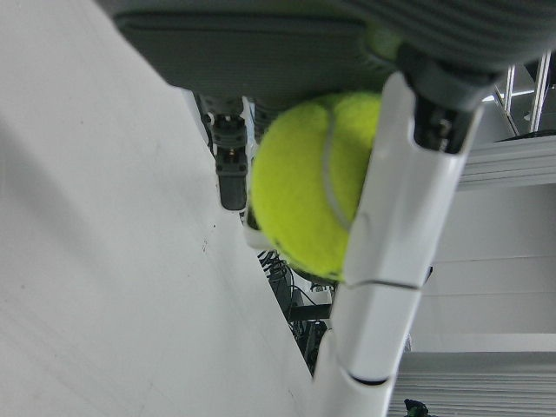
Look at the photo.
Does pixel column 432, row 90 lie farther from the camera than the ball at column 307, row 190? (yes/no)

No

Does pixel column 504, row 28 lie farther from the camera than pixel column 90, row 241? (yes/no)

No

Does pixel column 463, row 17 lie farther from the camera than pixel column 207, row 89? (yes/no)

No

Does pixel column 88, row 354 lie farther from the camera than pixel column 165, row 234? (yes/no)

No

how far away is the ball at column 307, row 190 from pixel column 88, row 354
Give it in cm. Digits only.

35.9

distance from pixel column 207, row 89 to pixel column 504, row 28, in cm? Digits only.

6.3

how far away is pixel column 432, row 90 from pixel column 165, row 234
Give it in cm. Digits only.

47.3

